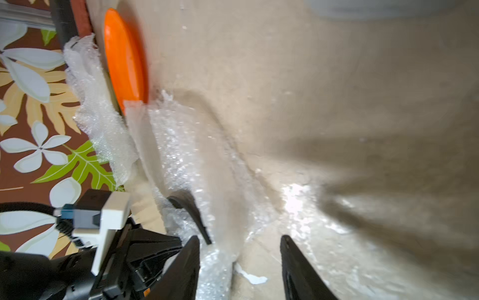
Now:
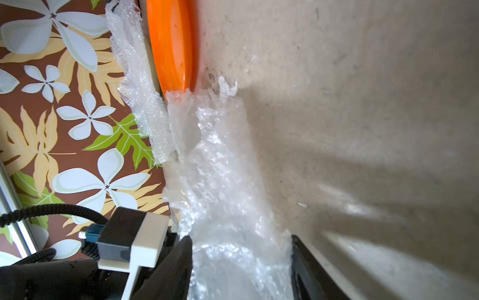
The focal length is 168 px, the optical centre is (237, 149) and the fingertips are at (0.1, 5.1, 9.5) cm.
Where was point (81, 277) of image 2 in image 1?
[49, 269]
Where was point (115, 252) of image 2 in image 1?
[88, 219]
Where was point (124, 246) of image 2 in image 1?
[96, 211]
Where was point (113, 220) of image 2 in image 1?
[87, 197]
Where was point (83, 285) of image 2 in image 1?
[51, 275]
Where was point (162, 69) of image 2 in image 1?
[119, 90]
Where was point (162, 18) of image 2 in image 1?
[119, 53]
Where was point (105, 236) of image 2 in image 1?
[80, 204]
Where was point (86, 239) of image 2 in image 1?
[61, 215]
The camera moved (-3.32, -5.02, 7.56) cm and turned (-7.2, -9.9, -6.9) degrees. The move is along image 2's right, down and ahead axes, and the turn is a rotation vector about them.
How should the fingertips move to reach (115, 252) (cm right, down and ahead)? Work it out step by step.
Same point in image 1: (88, 219)
Lens distortion: small
Without the rotation = (88, 219) rotated by (7.2, 9.9, 6.9) degrees = (132, 175)
Disparity in y = 175 - 252 = -77 px
Pixels from centre = 175 - 149 = 26 px
Depth = (focal length * move down - pixels from centre * move ahead) / disparity = (168 * (-5.02) - 26 * 7.56) / (-77) = (-843.36 - 196.56) / (-77) = -1039.92 / (-77) = 13.5 cm
Right of the camera: about -9.9 cm
Down from the camera: about 7.7 cm
From the fingertips = (right, down, depth) - fingertips = (-9.9, 7.7, 13.5) - (0.1, 5.1, 9.5) = (-10.0, 2.6, 4.0) cm
Would closing now pinch that exact spot? no
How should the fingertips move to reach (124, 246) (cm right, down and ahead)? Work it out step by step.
Same point in image 1: (96, 211)
Lens distortion: small
Without the rotation = (96, 211) rotated by (7.2, 9.9, 6.9) degrees = (139, 169)
Disparity in y = 169 - 246 = -77 px
Pixels from centre = 169 - 149 = 20 px
Depth = (focal length * move down - pixels from centre * move ahead) / disparity = (168 * (-5.02) - 20 * 7.56) / (-77) = (-843.36 - 151.2) / (-77) = -994.56 / (-77) = 12.9 cm
Right of the camera: about -8.7 cm
Down from the camera: about 7.0 cm
From the fingertips = (right, down, depth) - fingertips = (-8.7, 7.0, 12.9) - (0.1, 5.1, 9.5) = (-8.8, 1.9, 3.4) cm
Would closing now pinch that exact spot? no
